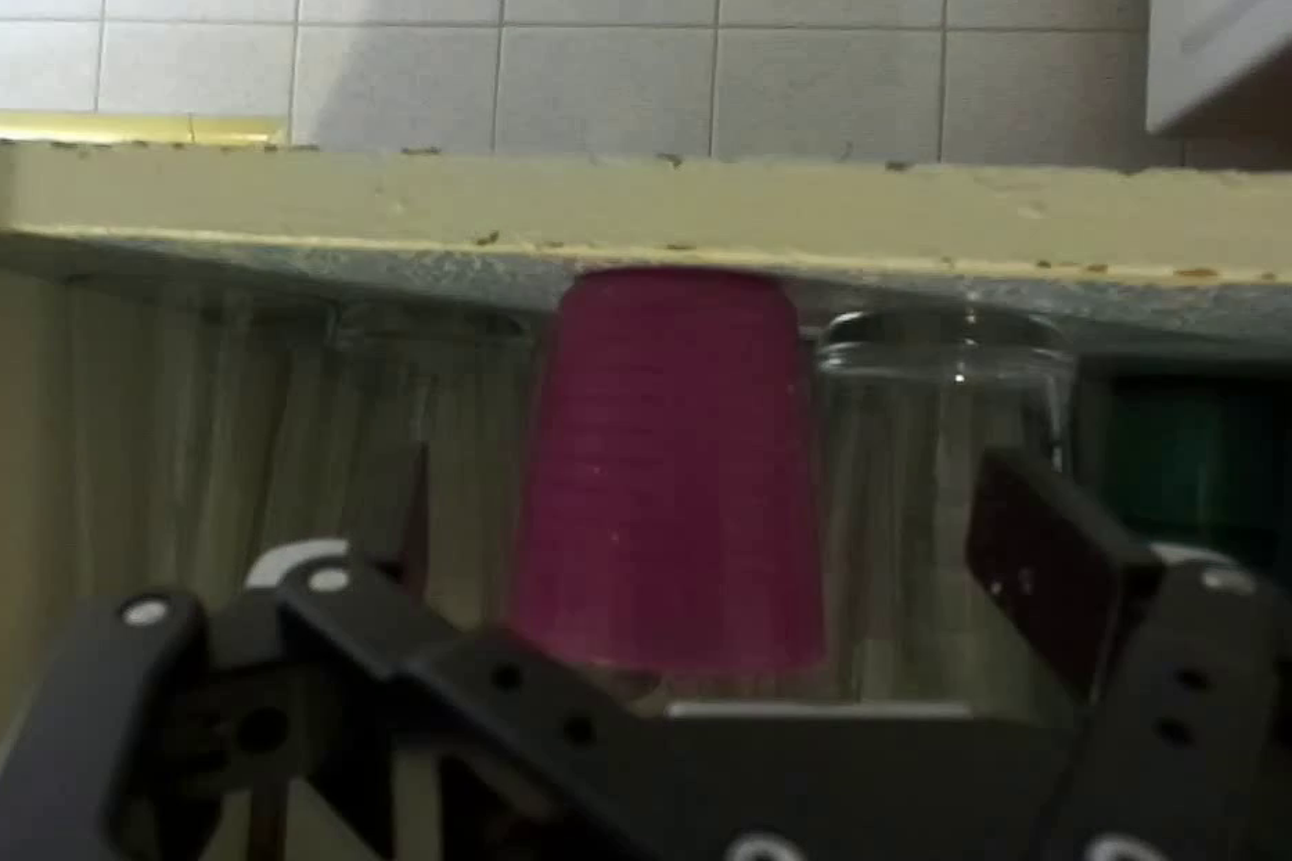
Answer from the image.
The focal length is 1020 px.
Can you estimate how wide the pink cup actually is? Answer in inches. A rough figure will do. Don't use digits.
Three inches

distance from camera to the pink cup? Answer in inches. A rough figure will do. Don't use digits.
Eight inches

